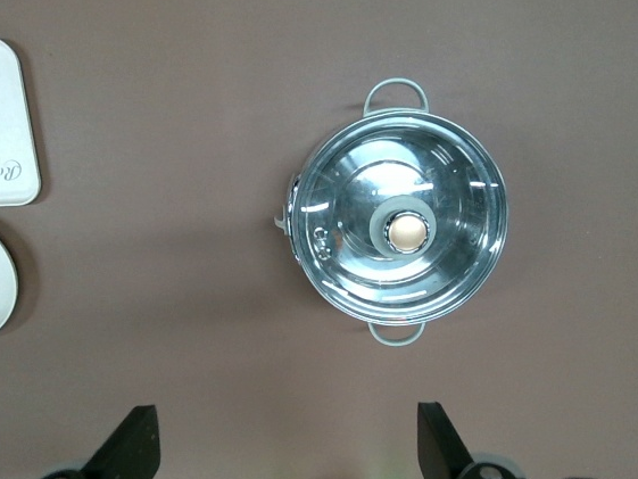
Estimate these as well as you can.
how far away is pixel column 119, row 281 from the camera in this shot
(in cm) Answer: 64.8 centimetres.
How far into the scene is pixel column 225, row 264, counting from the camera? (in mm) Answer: 639 millimetres.
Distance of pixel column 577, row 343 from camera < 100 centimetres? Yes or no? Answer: yes
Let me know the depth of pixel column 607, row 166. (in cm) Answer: It's roughly 59.8 centimetres from the lens.
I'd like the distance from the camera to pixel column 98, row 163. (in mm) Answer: About 612 millimetres from the camera.
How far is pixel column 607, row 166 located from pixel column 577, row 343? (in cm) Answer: Best guess: 26.0 centimetres.
